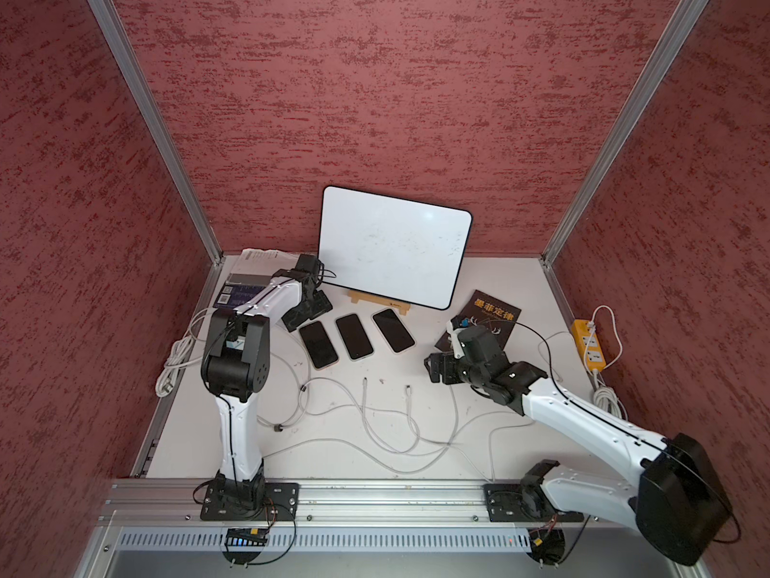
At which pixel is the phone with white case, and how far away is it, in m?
(357, 344), 0.995 m
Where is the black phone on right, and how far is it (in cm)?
(396, 335), 101.3 cm
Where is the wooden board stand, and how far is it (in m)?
(356, 295), 1.070 m
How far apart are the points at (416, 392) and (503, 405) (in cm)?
33.4
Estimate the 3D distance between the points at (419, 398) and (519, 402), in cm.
36.4
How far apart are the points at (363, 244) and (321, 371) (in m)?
0.372
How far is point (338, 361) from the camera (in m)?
0.971
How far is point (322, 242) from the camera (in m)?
1.037
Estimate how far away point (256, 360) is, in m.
0.547
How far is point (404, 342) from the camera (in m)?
0.998
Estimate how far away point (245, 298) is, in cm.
108.0
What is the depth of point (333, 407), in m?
0.888
